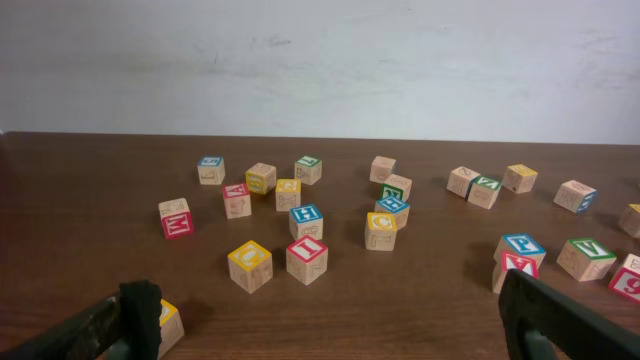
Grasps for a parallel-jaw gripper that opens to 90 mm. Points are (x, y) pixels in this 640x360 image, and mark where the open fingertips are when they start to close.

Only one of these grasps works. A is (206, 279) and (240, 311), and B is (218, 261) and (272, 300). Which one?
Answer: B

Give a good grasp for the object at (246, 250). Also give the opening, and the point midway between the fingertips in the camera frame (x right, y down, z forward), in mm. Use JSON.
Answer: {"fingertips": [[222, 299], [275, 251]], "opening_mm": 76, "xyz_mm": [-68, 91, 321]}

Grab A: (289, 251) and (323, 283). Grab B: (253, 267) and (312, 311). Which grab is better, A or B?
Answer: A

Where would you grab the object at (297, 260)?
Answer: [[279, 261], [336, 271]]

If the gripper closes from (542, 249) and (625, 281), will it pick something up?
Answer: No

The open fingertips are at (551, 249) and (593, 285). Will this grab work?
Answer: Yes

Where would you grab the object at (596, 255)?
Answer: [[552, 250], [598, 284]]

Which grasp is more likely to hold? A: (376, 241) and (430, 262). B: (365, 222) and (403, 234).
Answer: B

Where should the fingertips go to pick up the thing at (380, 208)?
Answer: [[364, 222], [403, 235]]

